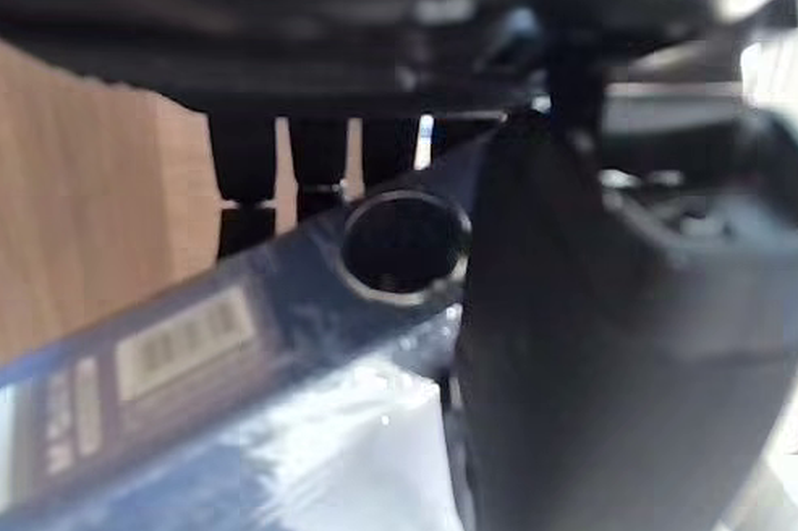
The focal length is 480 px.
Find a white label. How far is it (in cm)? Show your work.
Position in the image: (154, 356)
Opposite edges: (117, 375), (248, 311)
Apparent span = √((248 − 117)² + (375 − 311)²) = 146 px
True span ≈ 2.4 cm
Distance from the camera = focal length × true span / apparent span = 480 × 2.4 / 146 = 7.9 cm
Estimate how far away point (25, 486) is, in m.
0.074
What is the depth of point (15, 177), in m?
0.444
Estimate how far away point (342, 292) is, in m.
0.084
